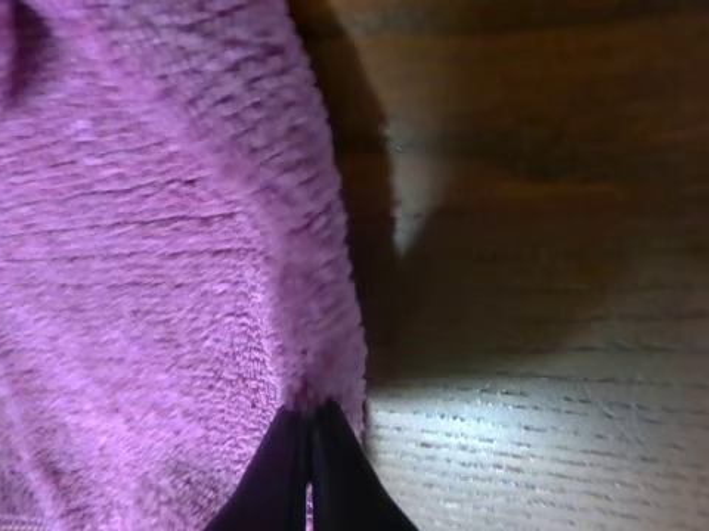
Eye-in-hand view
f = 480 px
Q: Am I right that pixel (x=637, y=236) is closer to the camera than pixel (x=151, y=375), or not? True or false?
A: True.
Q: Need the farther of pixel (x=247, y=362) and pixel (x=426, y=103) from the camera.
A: Pixel (x=247, y=362).
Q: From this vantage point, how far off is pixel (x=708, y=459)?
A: Roughly 8.0 cm.
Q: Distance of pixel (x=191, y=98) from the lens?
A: Roughly 7.9 cm.
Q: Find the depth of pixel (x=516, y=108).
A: Roughly 6.8 cm.
